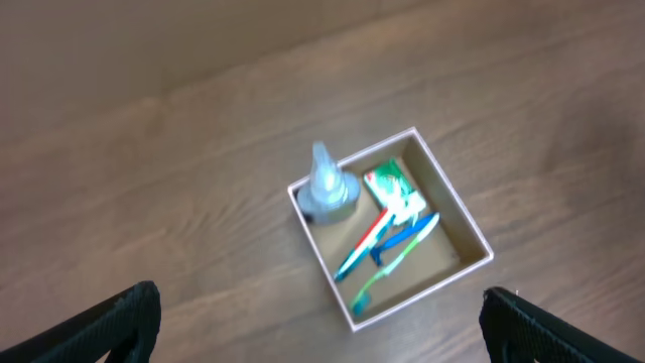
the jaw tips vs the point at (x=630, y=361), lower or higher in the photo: higher
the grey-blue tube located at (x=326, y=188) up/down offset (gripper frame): down 9.2 cm
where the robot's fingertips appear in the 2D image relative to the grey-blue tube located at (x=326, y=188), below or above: below
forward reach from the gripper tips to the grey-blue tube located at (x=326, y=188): 25.1 cm
